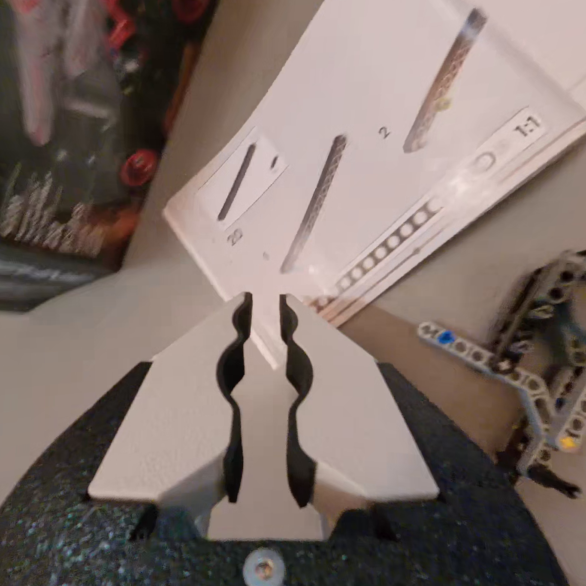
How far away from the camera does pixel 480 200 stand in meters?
0.191

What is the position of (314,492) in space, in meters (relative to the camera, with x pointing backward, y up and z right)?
(-0.068, -0.042, 0.004)

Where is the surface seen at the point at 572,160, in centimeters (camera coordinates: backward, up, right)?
(-18.8, 6.2, 13.3)

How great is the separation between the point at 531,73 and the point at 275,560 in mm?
236

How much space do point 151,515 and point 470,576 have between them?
0.053 meters

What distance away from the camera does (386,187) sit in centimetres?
20.1

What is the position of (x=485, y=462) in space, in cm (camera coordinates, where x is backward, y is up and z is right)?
(-7.0, -3.5, 3.9)

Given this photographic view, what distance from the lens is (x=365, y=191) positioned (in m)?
0.203

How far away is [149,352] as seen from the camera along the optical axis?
22.0cm

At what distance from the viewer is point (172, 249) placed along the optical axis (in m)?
0.224

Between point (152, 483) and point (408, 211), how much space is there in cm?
18.1

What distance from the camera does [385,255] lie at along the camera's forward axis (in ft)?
0.650

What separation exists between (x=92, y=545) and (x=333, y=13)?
26.0cm

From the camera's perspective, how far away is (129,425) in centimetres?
7.1

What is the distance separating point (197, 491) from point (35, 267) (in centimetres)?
17.9

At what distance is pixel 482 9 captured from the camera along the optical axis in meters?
0.200

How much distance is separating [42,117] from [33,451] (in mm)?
223

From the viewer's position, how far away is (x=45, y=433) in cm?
22.8
